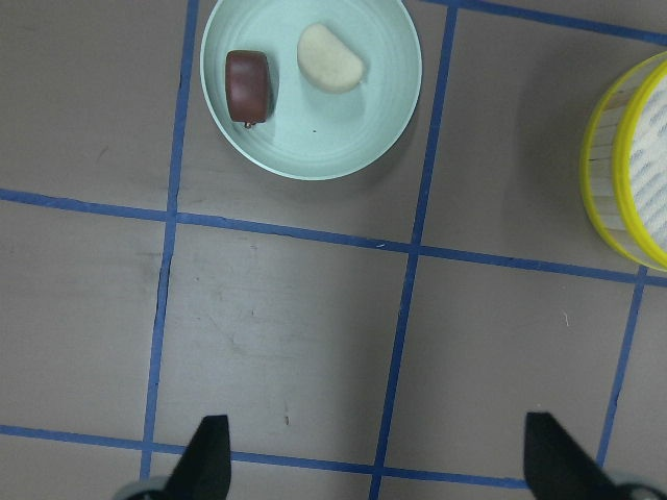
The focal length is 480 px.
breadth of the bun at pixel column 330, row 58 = 4.4 centimeters
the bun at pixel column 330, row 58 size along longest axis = 6.5 centimeters
